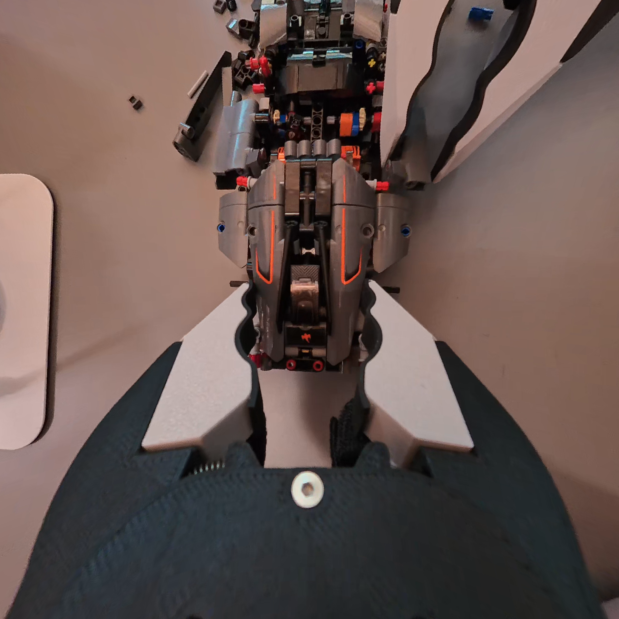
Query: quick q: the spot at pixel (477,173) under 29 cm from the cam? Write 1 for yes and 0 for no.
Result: 1
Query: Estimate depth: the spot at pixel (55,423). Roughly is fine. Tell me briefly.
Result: Its depth is about 21 cm.
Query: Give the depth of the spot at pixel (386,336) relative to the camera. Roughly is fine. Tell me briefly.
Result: Roughly 9 cm from the viewpoint.
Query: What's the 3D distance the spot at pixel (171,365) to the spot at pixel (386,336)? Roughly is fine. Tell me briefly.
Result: Approximately 7 cm.
